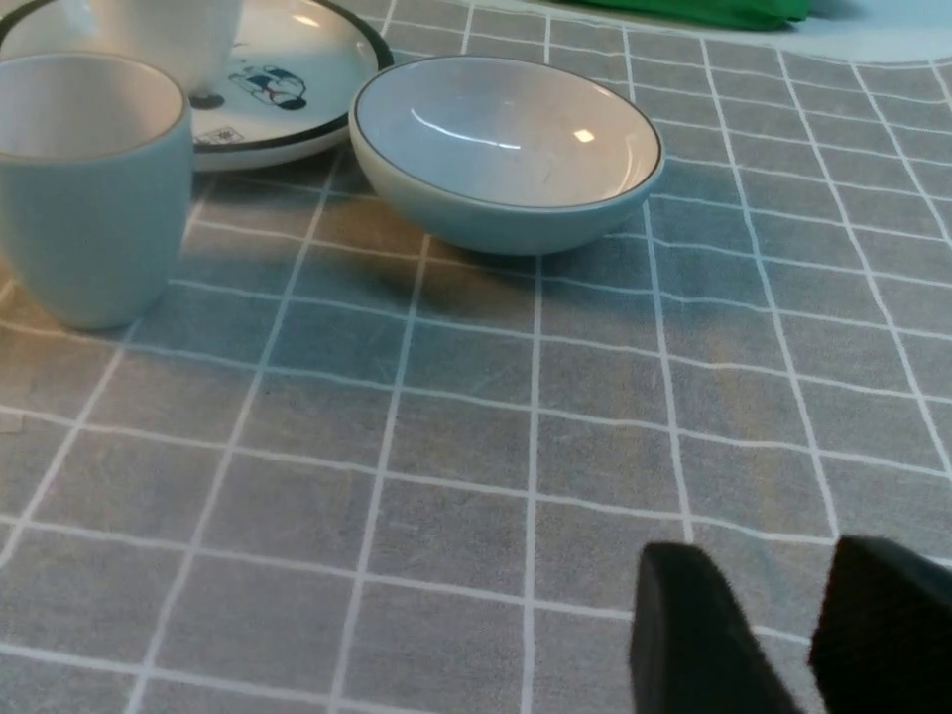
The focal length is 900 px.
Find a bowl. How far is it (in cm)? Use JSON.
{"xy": [509, 155], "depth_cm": 41.2}
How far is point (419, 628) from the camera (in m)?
0.243
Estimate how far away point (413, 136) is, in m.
0.393
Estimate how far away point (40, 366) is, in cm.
29.8
